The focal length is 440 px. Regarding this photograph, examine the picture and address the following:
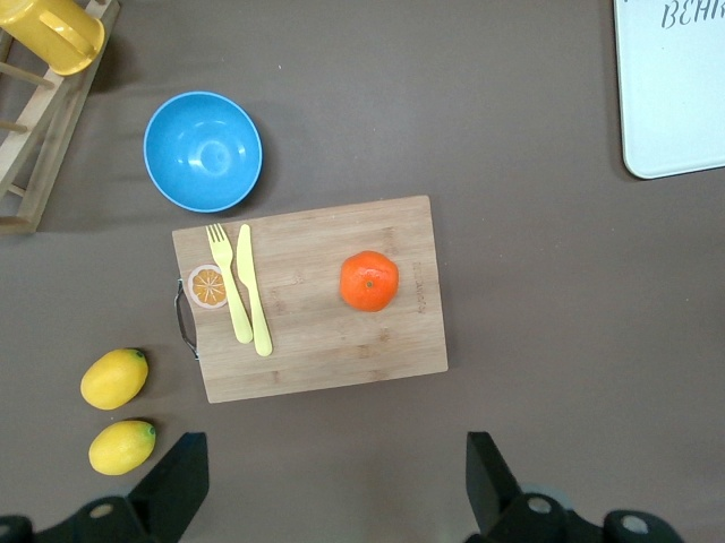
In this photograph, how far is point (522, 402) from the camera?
0.62 metres

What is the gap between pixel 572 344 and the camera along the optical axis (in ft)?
1.99

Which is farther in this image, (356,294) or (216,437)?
(216,437)

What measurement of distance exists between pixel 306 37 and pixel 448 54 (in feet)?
0.58

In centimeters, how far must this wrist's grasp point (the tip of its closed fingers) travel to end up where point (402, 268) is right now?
41.4

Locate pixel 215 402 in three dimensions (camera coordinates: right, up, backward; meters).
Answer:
(-0.207, -0.174, -0.603)

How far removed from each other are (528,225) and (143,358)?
1.758 feet

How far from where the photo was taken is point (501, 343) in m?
0.60

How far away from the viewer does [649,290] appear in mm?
598

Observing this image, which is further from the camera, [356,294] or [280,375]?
[280,375]

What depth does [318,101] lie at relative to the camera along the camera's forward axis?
1.791ft

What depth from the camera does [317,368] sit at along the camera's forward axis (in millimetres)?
587

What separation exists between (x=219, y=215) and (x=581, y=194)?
1.553 ft

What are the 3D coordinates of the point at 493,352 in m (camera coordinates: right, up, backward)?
(0.175, -0.105, -0.605)

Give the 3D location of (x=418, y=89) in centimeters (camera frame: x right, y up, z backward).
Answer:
(6.6, 23.4, -54.7)

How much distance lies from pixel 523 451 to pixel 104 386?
570 mm

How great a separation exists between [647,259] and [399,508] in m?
0.49

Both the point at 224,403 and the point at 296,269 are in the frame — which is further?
the point at 224,403

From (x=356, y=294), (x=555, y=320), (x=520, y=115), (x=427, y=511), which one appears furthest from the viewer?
(x=427, y=511)

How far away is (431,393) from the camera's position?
24.08 inches

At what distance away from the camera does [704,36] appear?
1.796ft

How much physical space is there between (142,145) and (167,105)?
84 mm

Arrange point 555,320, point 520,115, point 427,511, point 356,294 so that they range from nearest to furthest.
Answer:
point 356,294, point 520,115, point 555,320, point 427,511

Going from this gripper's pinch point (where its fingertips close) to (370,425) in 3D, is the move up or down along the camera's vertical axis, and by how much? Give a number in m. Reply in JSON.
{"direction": "down", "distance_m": 0.148}

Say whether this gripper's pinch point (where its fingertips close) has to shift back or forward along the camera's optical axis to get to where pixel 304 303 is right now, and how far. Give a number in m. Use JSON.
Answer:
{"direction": "forward", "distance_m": 0.408}

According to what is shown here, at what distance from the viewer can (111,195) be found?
0.56m

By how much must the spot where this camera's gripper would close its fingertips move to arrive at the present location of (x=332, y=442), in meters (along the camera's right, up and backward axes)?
(-0.037, -0.174, -0.455)
